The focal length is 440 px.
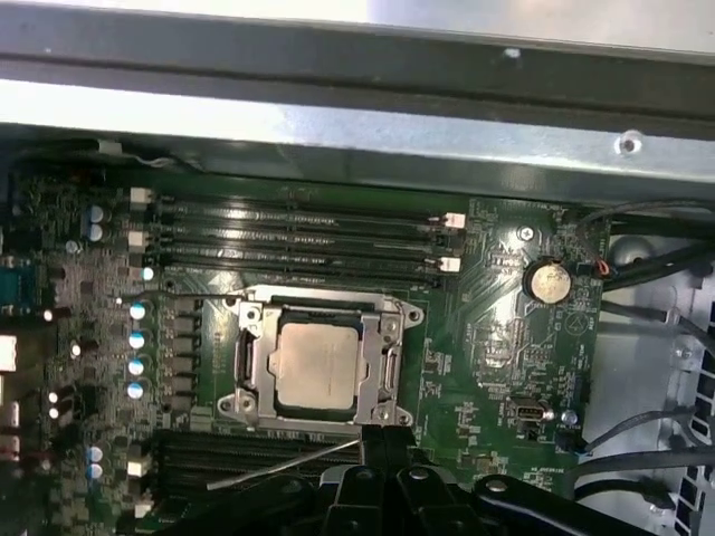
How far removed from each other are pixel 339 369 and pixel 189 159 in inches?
4.91

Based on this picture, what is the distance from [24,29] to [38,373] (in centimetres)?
21.3

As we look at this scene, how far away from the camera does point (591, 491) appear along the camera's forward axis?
242mm

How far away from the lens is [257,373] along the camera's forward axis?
22.7 cm

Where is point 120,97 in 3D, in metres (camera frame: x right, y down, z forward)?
(-0.039, -0.030, 0.073)

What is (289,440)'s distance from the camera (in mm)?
236

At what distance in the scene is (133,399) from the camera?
235 millimetres

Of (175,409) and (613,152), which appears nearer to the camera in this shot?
(613,152)

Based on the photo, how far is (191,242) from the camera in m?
0.23

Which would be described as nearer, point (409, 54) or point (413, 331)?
point (409, 54)

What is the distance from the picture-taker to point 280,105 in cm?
7.3

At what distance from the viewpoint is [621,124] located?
74 mm

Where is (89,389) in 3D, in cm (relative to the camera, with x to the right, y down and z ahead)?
(-14.1, 6.1, 23.3)

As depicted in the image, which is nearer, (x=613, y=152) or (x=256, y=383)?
(x=613, y=152)

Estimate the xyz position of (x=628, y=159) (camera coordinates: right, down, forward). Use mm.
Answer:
(47, -20, 75)

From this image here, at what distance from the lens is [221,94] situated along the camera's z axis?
0.07 m

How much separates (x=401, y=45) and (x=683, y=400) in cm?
27.3

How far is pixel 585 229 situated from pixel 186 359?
0.702 ft

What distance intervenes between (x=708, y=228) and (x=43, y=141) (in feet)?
1.05

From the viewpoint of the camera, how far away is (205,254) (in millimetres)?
226
